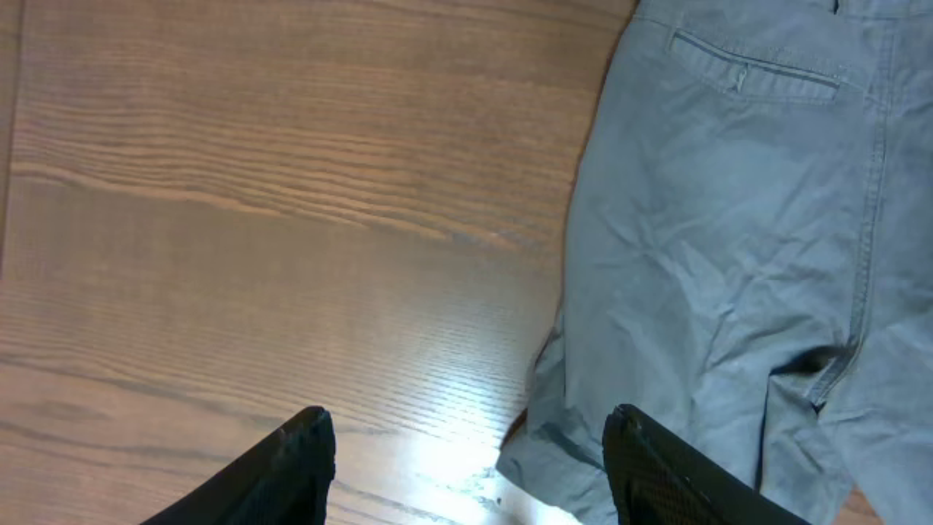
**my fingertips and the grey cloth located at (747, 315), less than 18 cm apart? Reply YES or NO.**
NO

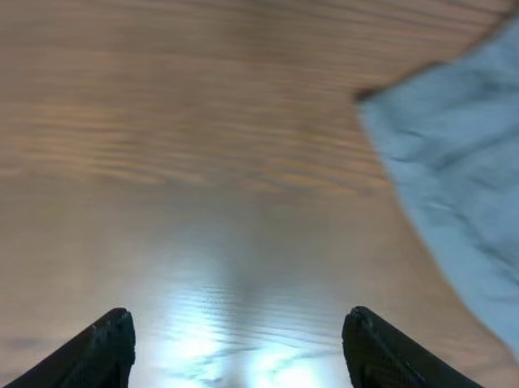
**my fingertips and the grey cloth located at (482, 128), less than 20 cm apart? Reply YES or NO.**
NO

